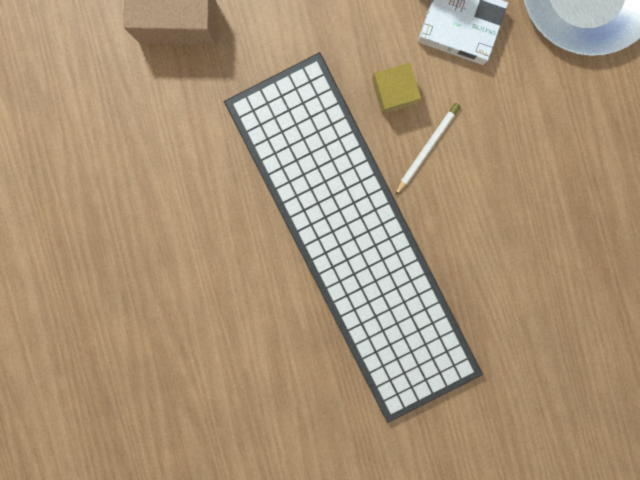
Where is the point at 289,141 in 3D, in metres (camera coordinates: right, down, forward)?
(-0.036, -0.117, 0.922)

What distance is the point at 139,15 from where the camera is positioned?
86.0 centimetres

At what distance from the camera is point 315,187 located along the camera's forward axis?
0.926 m

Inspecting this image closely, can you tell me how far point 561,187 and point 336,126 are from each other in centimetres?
28.3

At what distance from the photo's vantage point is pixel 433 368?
0.927m

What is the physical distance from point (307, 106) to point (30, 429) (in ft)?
1.695

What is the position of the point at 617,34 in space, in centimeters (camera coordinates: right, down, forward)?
(35.4, -24.5, 92.3)

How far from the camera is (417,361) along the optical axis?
93.0cm

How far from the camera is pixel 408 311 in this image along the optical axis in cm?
92.9

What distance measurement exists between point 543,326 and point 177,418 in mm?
460

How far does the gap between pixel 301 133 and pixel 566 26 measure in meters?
0.343

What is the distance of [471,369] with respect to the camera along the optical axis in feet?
3.042

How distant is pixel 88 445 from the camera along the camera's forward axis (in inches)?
37.23

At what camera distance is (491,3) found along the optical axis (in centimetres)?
90.8
